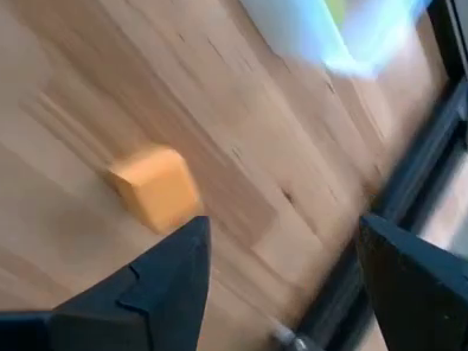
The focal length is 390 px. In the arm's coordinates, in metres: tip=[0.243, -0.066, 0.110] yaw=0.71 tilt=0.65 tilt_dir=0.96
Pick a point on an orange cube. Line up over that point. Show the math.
Orange cube: pixel (154, 187)
Spot straight below the gripper: (154, 169)
Gap right in the picture ≈ -0.001 m
Gap up in the picture ≈ -0.009 m
Picture right, in the arm's axes = (cos(yaw), sin(yaw)) = (cos(0.71), sin(0.71)) = (0.758, 0.652)
Picture up, in the arm's axes = (-sin(yaw), cos(yaw)) = (-0.652, 0.758)
Move = gap right × picture right + gap up × picture up = -0.001 × (0.758, 0.652) + (-0.009) × (-0.652, 0.758) = (0.005, -0.007) m
Goal = tip + move = (0.243, -0.066) + (0.005, -0.007) = (0.248, -0.073) m
Length of the move = √(0.005² + (-0.007)²) = 0.009 m
Lined up before moving (within 0.02 m)? 0.009 < 0.02, so yes
